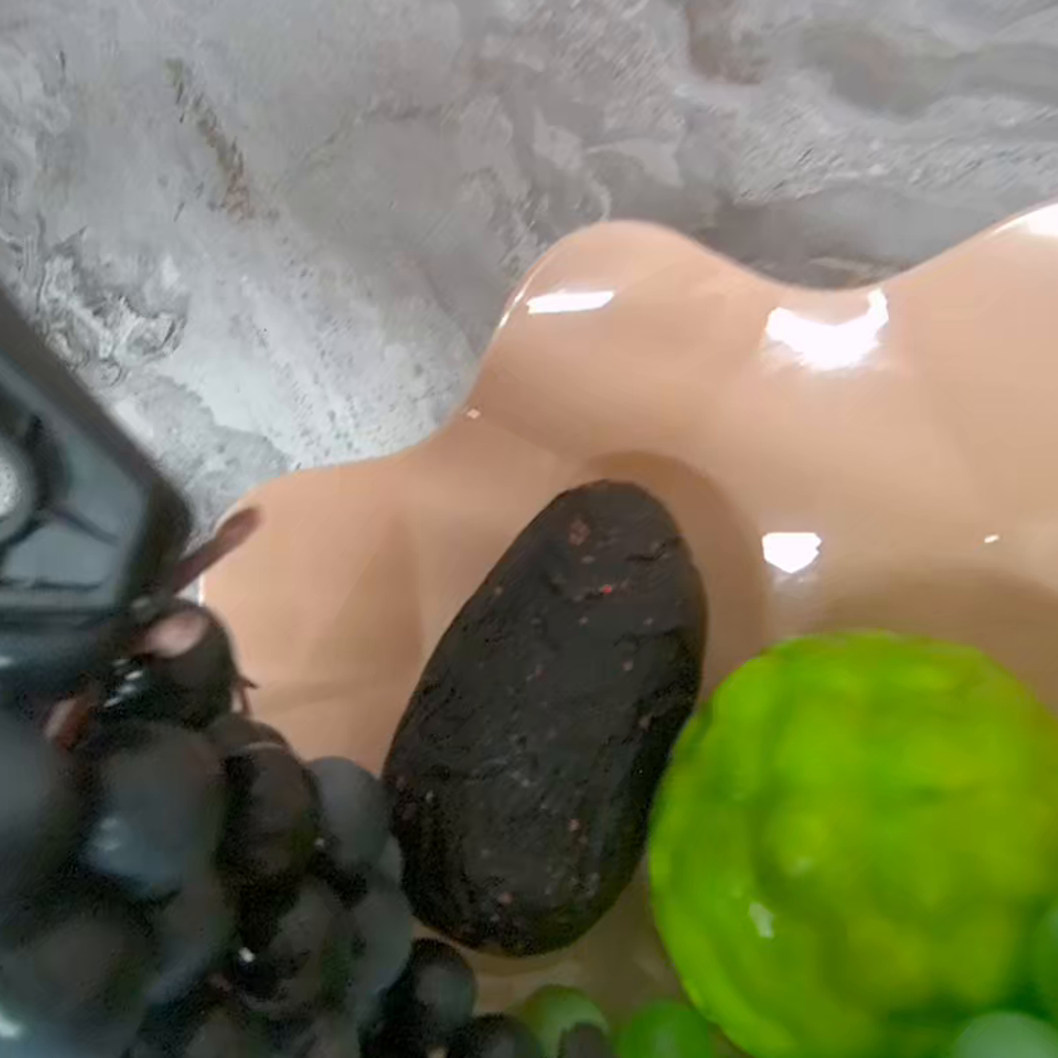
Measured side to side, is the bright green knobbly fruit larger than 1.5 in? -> Yes
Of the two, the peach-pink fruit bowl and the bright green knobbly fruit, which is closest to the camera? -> The bright green knobbly fruit
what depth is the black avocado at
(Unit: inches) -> ~6.3 in
